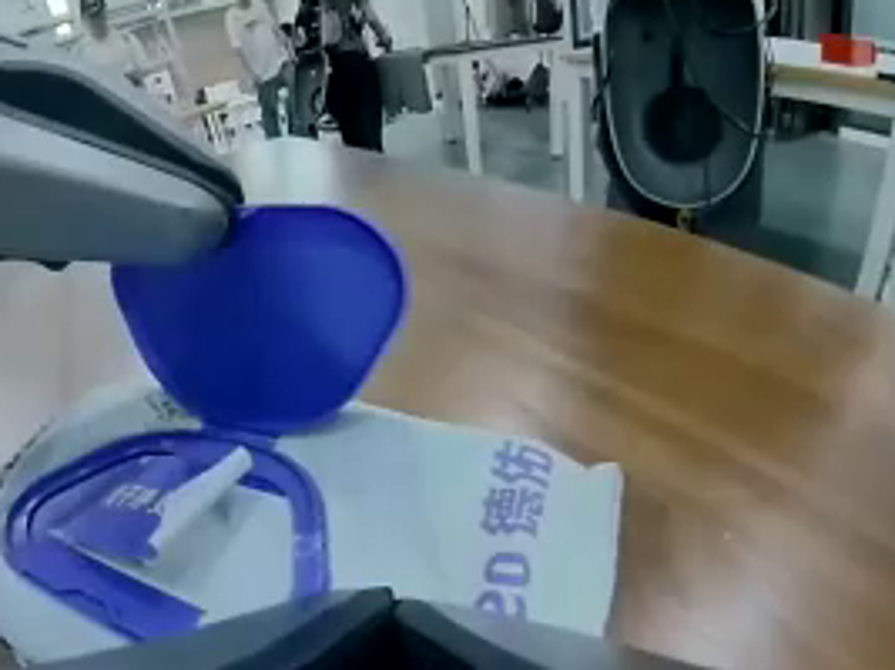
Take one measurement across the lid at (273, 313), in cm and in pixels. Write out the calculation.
Actual span ≈ 7.0 cm
Endpoints: (234, 225), (321, 421)
Span in the image = √((321 − 234)² + (421 − 225)²) = 214 px
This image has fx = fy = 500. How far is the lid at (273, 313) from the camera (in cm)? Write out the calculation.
Distance = focal length × actual span / span in the image = 500 × 7.0 / 214 = 16.4 cm
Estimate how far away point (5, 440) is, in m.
0.234
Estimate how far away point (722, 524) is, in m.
0.136
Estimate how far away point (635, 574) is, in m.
0.130
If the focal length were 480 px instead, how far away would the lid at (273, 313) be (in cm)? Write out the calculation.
Distance = focal length × actual span / span in the image = 480 × 7.0 / 214 = 15.7 cm
